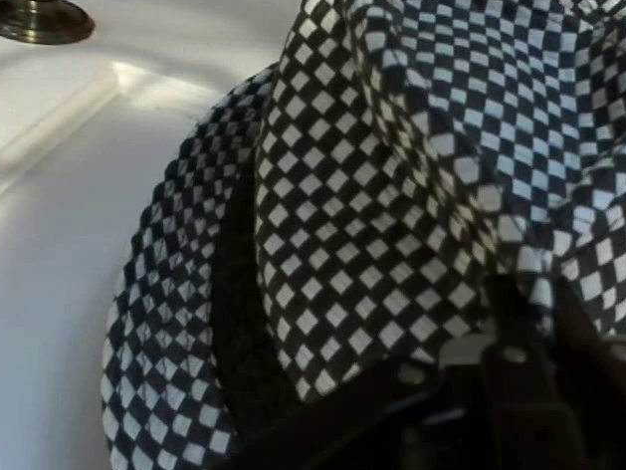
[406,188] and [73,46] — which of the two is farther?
[73,46]

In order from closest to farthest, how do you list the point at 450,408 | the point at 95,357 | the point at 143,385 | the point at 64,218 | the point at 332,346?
the point at 450,408
the point at 332,346
the point at 143,385
the point at 95,357
the point at 64,218

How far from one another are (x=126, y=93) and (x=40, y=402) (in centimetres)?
24.8

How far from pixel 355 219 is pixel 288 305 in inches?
1.17

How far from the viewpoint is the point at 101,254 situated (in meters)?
0.35

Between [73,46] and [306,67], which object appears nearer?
[306,67]

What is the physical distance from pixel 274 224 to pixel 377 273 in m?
0.04

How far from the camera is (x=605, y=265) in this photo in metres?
0.17

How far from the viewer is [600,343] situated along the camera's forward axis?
12.8 cm

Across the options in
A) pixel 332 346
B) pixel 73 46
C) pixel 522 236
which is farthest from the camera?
pixel 73 46

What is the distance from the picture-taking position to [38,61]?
0.46 metres

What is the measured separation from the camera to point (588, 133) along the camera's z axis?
0.681 feet

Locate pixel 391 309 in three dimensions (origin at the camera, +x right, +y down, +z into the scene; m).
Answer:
(0.020, 0.019, 0.185)

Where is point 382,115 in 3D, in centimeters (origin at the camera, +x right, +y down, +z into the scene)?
(1.9, -3.2, 19.6)

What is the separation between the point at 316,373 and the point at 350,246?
3.5 centimetres

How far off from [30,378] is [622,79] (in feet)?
0.77

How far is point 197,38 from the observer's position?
54.3cm

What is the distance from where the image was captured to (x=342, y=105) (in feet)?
0.69

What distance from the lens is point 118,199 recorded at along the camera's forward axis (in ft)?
1.27

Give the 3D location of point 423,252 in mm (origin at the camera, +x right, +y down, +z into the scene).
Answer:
(28, 4, 184)

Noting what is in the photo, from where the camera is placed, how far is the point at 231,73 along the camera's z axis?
510mm

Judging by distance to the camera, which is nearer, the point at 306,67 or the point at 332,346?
the point at 332,346

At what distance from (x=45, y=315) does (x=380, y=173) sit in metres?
0.18
